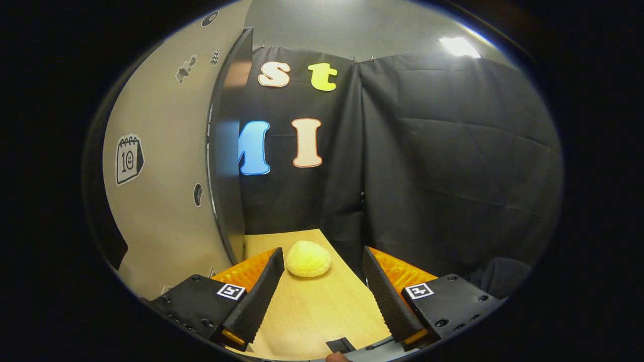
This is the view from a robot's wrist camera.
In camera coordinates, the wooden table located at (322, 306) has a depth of 12.7 inches.
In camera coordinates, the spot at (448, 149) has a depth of 22.0 inches.
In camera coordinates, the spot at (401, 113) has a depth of 27.0 inches.
